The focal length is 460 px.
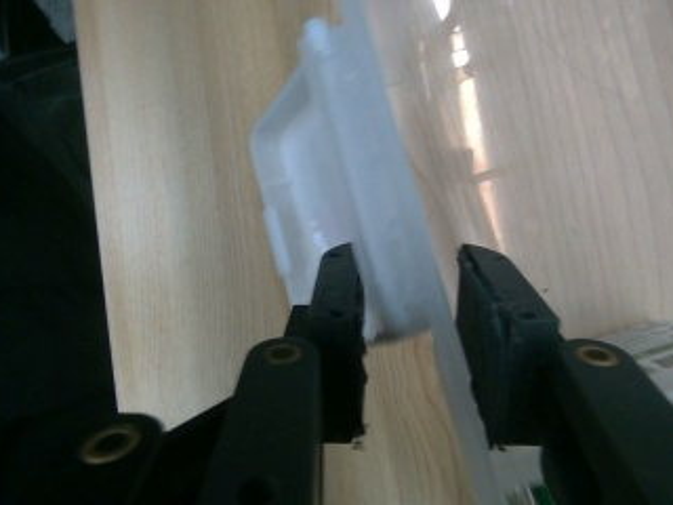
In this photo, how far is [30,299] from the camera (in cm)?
22.5

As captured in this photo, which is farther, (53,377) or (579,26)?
(53,377)

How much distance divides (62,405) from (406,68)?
0.217 metres

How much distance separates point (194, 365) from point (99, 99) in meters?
0.118

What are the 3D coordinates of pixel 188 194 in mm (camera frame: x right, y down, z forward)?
(-60, -24, 192)

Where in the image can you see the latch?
[295,200]

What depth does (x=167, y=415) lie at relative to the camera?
183 millimetres

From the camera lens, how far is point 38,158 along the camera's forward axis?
272mm

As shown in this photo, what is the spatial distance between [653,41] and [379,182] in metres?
0.167

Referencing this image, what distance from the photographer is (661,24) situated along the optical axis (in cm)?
17.6

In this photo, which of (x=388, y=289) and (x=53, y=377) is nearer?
(x=388, y=289)

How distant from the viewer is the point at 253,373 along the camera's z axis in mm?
66

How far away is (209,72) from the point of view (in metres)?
0.196

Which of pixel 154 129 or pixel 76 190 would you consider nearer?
pixel 154 129

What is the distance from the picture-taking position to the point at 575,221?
17.2cm

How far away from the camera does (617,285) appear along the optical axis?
0.168 meters

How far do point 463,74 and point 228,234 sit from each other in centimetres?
11.6

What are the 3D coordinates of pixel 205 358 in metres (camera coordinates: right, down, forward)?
(-0.051, 0.042, 0.184)
